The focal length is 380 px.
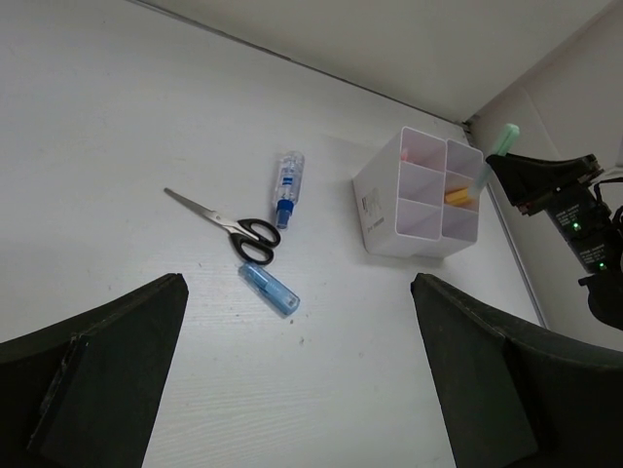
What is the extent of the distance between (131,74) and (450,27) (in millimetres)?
572

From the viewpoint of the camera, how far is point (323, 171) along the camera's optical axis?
2.046 feet

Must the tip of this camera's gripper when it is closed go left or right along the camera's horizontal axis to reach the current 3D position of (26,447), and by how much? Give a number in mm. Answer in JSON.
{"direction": "left", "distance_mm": 48}

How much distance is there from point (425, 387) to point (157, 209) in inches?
16.93

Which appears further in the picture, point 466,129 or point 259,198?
point 466,129

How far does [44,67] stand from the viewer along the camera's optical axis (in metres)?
0.45

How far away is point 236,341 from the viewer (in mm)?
424

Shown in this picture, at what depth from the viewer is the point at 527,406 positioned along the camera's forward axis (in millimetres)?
72

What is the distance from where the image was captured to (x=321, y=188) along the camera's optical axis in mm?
602

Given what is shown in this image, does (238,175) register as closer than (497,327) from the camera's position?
No

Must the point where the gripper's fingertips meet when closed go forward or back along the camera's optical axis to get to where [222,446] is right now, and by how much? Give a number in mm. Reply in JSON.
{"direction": "forward", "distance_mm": 222}

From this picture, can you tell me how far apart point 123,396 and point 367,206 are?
1.723 feet

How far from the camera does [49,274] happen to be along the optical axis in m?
0.36

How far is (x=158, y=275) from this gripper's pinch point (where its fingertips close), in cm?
31.0

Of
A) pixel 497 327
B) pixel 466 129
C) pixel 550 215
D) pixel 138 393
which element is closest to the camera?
pixel 497 327

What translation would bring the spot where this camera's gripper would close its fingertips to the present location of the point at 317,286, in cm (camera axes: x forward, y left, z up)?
(36.7, -1.0, -4.7)

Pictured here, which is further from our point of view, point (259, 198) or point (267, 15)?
point (267, 15)

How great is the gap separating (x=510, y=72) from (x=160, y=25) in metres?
0.72

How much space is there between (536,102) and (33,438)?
3.414 ft

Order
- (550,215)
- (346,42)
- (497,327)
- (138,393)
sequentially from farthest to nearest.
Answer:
(346,42) > (550,215) > (138,393) > (497,327)

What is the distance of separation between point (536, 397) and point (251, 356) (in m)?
0.39

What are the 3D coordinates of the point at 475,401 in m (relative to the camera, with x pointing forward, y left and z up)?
(0.095, -0.040, -0.041)

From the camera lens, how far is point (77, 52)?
0.48m

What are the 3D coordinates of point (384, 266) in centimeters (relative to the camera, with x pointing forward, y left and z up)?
(59.9, -10.9, -4.2)

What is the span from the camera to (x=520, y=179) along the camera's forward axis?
0.52 m

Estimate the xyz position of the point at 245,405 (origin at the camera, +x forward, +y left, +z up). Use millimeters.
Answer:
(401, 73, -175)

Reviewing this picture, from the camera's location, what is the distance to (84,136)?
43.6cm
